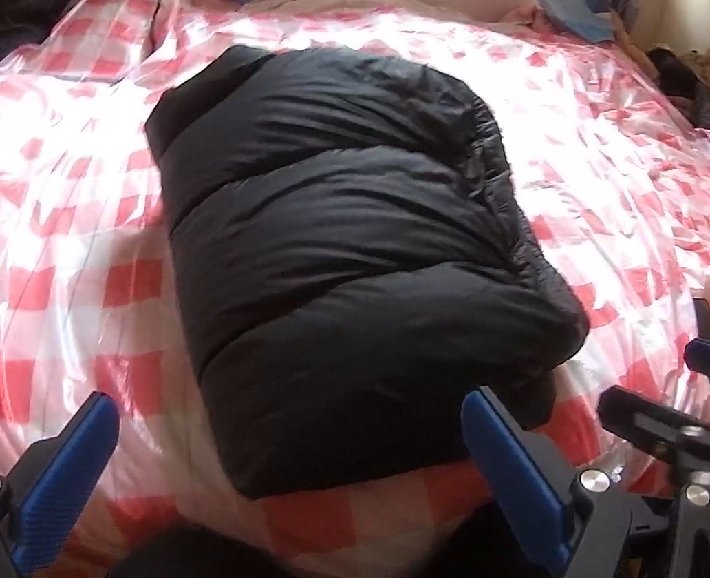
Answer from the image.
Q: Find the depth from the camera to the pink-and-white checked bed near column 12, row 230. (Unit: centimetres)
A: 30.1 centimetres
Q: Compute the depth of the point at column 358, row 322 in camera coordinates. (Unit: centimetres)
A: 18.6 centimetres
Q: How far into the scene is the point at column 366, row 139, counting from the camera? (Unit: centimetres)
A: 26.6 centimetres
